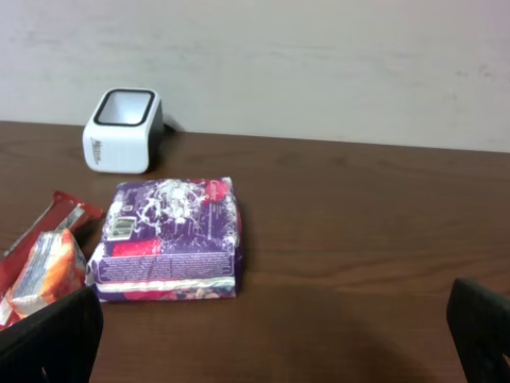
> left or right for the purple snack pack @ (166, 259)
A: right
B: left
B
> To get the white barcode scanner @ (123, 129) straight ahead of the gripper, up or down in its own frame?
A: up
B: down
B
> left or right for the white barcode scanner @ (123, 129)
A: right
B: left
B
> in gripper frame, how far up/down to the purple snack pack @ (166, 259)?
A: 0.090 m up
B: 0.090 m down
B
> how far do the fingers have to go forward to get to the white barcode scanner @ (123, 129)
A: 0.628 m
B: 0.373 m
B
